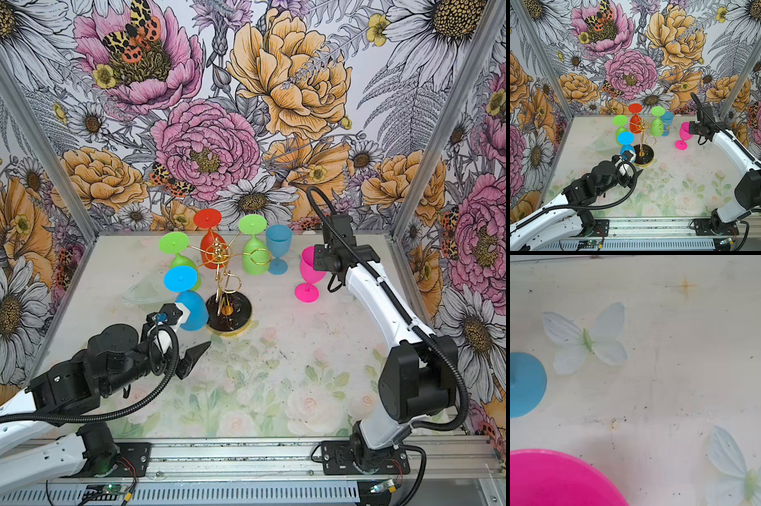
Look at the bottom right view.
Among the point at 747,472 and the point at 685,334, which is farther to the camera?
the point at 685,334

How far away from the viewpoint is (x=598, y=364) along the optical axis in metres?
0.34

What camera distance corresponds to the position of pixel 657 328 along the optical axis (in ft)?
1.18

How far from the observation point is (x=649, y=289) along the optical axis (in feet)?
1.24

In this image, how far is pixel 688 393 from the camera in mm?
332

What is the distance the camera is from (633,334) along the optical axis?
1.165 feet

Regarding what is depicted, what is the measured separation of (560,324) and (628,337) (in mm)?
87

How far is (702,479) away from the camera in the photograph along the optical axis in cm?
30.2

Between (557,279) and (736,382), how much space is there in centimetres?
26.0

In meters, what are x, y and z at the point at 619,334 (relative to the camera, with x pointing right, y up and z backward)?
(-0.020, 0.052, -0.356)

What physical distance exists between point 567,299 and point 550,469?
29.7 centimetres

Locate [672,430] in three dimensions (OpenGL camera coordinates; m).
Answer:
(0.041, -0.053, -0.318)

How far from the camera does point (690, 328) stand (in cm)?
35.9

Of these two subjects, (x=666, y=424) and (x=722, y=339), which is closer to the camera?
(x=666, y=424)

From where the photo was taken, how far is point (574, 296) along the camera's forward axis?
0.37 metres

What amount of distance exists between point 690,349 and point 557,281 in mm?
193

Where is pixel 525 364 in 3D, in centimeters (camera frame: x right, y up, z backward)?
(-12.9, 1.7, -34.1)

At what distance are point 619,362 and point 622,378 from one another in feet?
0.06

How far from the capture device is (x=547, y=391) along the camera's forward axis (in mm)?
333

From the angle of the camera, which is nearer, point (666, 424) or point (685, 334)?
point (666, 424)

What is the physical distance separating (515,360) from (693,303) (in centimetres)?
23.0
